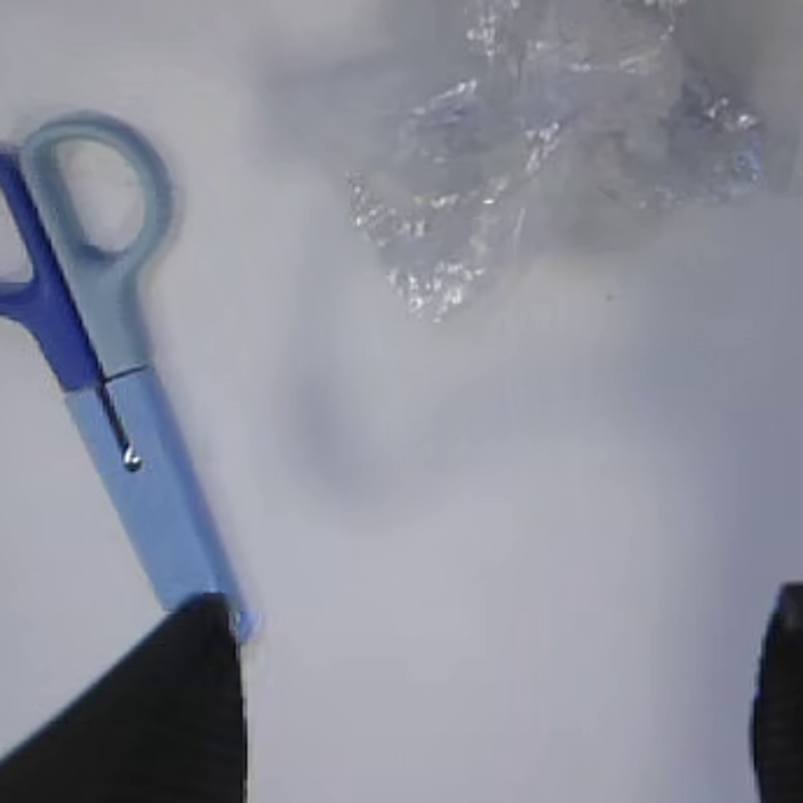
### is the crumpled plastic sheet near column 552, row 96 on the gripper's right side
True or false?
True

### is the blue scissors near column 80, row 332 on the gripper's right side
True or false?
False

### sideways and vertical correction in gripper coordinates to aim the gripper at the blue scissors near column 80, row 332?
Left 8.8 centimetres, down 2.1 centimetres

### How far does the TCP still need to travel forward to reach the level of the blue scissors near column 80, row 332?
Approx. 13.5 centimetres

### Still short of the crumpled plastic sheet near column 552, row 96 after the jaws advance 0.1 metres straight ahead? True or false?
True

